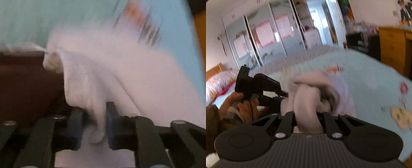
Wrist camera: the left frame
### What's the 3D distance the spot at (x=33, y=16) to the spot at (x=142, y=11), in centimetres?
27.5

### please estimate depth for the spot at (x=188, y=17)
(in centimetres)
68.7

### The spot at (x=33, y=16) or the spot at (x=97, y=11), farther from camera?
spot at (x=97, y=11)

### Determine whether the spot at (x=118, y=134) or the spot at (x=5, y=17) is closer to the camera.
spot at (x=118, y=134)

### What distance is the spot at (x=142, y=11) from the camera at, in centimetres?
46.4

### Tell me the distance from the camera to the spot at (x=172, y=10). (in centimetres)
60.2

